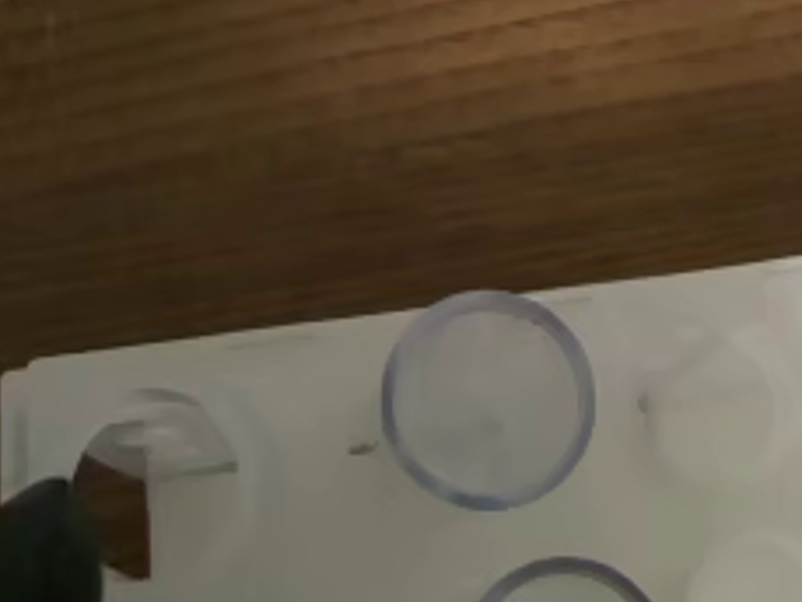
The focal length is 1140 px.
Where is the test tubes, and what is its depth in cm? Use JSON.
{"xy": [481, 390], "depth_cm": 12.7}
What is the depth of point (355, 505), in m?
0.123
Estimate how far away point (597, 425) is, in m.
0.129
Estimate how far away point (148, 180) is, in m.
0.228
